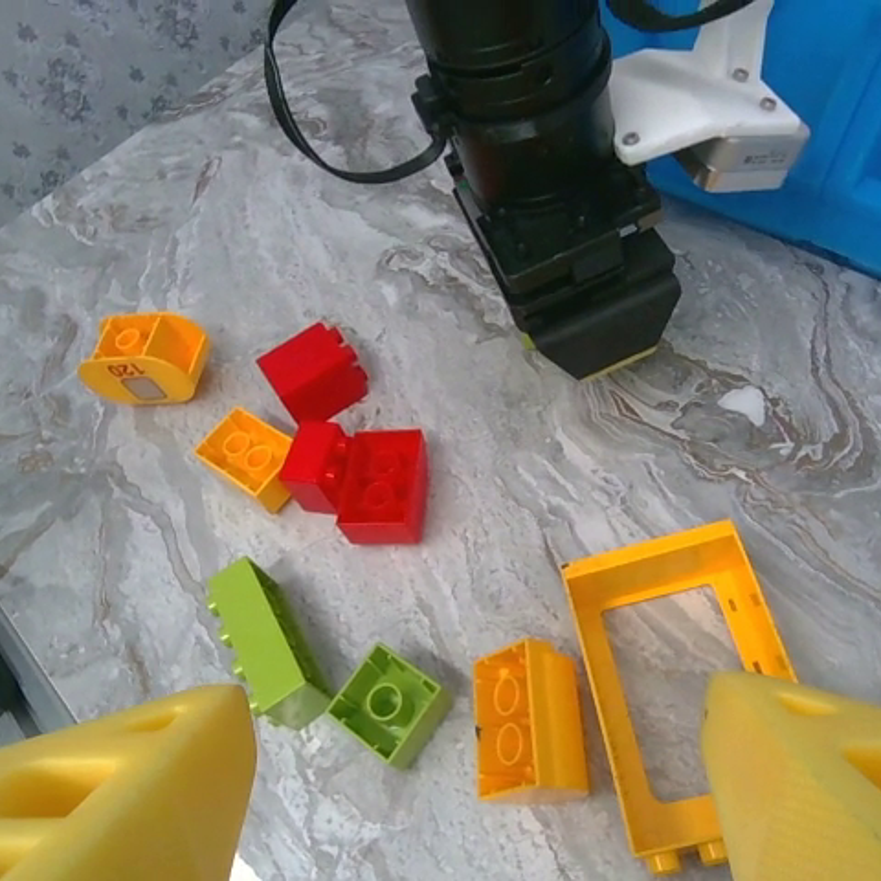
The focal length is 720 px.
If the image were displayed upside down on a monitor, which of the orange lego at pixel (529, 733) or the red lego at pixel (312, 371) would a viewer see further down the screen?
the red lego

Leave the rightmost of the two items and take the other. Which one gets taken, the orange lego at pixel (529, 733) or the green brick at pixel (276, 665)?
the green brick

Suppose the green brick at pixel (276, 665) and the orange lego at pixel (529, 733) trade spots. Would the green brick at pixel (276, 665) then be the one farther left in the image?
no

